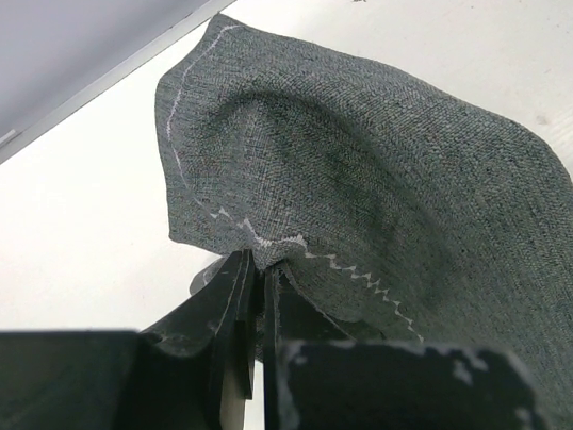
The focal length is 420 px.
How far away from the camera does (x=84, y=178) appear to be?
385mm

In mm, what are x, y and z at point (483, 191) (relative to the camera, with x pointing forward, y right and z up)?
(123, 58, 7)

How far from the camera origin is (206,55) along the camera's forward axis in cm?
13.4

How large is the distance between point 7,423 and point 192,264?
332 mm

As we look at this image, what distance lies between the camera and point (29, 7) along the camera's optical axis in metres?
0.324

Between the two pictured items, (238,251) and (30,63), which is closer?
(238,251)

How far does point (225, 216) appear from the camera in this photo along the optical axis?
0.451 ft

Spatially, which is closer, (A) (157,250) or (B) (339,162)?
(B) (339,162)

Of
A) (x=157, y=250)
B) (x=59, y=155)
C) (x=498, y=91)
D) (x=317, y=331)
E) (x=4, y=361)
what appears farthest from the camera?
(x=59, y=155)

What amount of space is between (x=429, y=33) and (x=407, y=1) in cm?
3.6

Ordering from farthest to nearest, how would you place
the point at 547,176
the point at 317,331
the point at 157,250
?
the point at 157,250 → the point at 547,176 → the point at 317,331

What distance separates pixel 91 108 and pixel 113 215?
4.45 inches

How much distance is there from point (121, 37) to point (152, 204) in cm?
17.1

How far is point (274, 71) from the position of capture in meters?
0.122

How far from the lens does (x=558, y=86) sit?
313 mm

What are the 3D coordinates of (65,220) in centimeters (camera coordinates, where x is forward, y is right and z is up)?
(38.2, -21.0, -0.6)

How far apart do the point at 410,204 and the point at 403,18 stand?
274 mm

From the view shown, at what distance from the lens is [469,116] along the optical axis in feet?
0.398

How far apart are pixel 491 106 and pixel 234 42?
0.258 metres

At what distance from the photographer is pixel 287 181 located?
0.126 meters

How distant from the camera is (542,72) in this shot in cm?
31.7

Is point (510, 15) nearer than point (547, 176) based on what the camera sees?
No

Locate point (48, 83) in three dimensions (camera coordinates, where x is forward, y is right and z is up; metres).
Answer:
(0.396, -0.236, 0.130)
